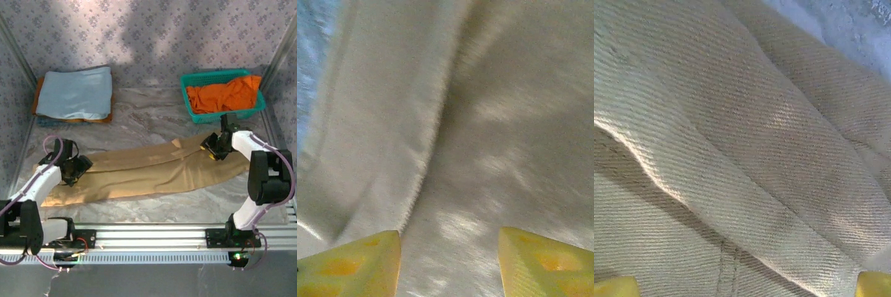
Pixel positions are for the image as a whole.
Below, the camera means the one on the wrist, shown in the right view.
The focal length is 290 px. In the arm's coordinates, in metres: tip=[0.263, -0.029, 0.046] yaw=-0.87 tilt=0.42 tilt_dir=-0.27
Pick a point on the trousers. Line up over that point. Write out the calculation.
Trousers: at (722, 164)
Going straight down, the gripper lands at: (724, 256)
Gap right in the image ~ -0.003 m
Gap up in the image ~ 0.039 m
Image right, in the arm's axes = (cos(yaw), sin(yaw)) = (cos(-0.87), sin(-0.87)) = (0.645, -0.764)
Image up, in the arm's axes = (-sin(yaw), cos(yaw)) = (0.764, 0.645)
Move = gap right * image right + gap up * image up = -0.003 * (0.645, -0.764) + 0.039 * (0.764, 0.645) = (0.028, 0.027) m
Target = tip + move = (0.263, -0.029) + (0.028, 0.027) = (0.291, -0.002) m
Length of the move = sqrt(0.028**2 + 0.027**2) = 0.039 m
Lined up to begin with (within 0.02 m)? 0.039 >= 0.02, so no
